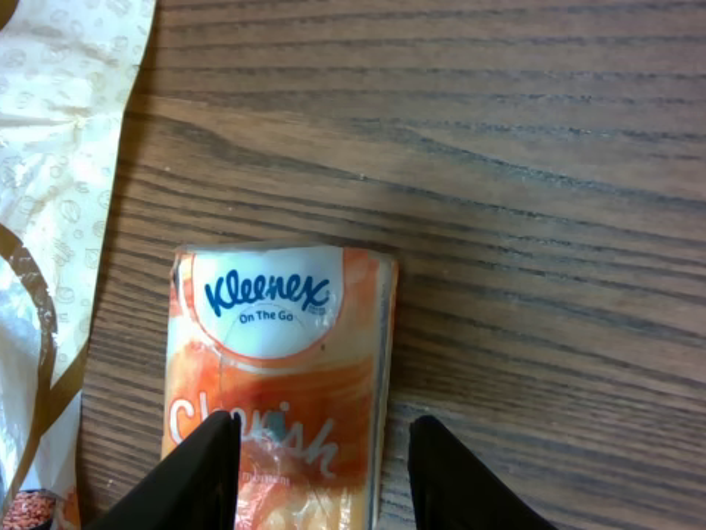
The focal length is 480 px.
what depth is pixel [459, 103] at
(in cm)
12.5 cm.
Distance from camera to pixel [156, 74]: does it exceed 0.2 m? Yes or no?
No.
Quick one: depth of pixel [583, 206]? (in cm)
12.0 cm.
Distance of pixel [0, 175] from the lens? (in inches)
4.7 in.
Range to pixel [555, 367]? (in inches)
4.8 in.
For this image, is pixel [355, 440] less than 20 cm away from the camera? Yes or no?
Yes.
